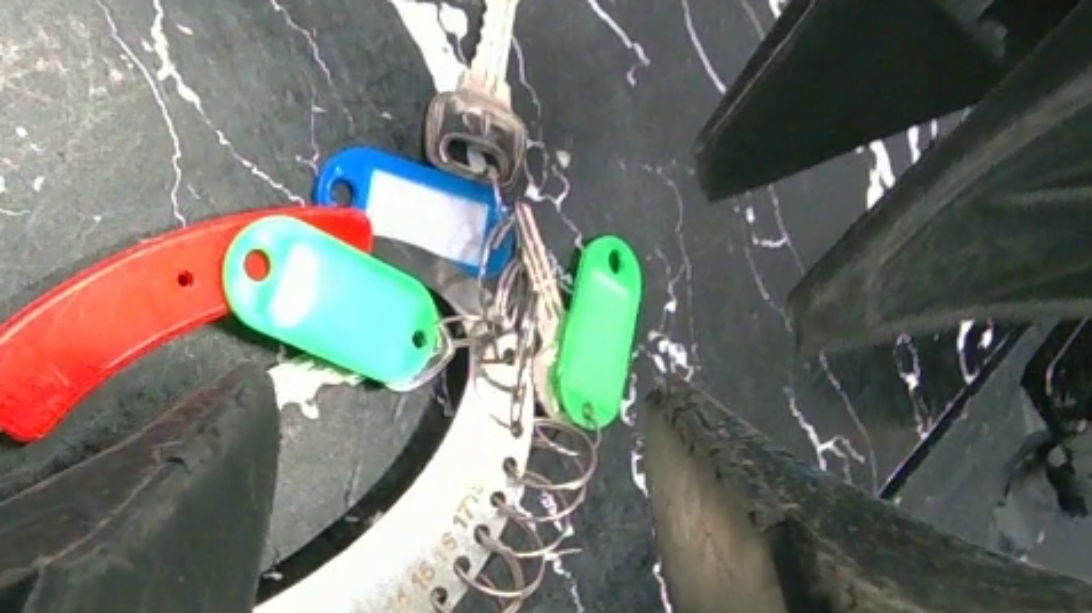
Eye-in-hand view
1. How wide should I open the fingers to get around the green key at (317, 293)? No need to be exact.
2 centimetres
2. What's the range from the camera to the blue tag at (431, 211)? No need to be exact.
21 centimetres
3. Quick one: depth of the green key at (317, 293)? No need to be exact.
19 centimetres
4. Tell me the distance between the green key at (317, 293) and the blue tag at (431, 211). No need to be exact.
4 centimetres
